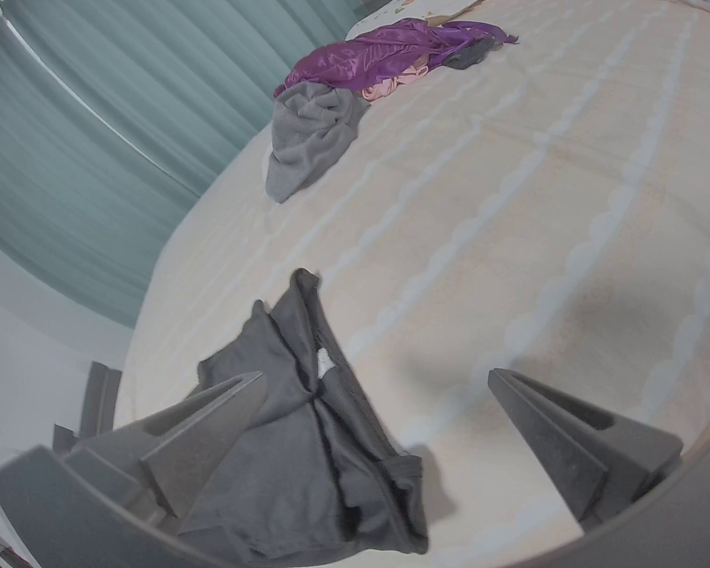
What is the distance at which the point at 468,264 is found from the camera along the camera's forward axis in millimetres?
159

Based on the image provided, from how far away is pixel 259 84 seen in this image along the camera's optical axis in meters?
1.097

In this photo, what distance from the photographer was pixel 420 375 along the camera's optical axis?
15.0 cm

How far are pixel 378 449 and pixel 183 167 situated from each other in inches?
70.01

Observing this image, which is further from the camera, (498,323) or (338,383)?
(338,383)

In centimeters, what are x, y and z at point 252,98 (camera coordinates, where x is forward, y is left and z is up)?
(114.0, 63.3, 107.1)

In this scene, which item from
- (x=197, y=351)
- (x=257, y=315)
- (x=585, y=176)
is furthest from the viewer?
(x=197, y=351)

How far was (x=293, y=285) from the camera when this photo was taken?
24.1 cm

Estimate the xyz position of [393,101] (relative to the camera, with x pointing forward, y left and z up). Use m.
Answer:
(0.333, -0.061, 0.299)

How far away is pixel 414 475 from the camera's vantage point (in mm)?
123

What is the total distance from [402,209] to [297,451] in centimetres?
22.3

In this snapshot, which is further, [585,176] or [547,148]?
[547,148]

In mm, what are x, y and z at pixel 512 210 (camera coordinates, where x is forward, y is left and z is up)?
(150, -114, 51)

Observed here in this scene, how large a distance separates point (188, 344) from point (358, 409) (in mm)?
367

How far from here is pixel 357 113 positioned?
1.209 ft

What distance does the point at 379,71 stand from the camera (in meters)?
0.343

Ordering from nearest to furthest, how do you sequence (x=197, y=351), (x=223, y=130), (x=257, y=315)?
(x=257, y=315) < (x=197, y=351) < (x=223, y=130)

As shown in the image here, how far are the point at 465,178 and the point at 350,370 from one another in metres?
0.185

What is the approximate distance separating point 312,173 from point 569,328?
1.141 ft

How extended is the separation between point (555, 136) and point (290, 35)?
5.289 feet

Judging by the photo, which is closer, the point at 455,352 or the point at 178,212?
the point at 455,352

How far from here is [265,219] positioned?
15.57 inches

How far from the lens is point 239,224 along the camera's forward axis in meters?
0.470
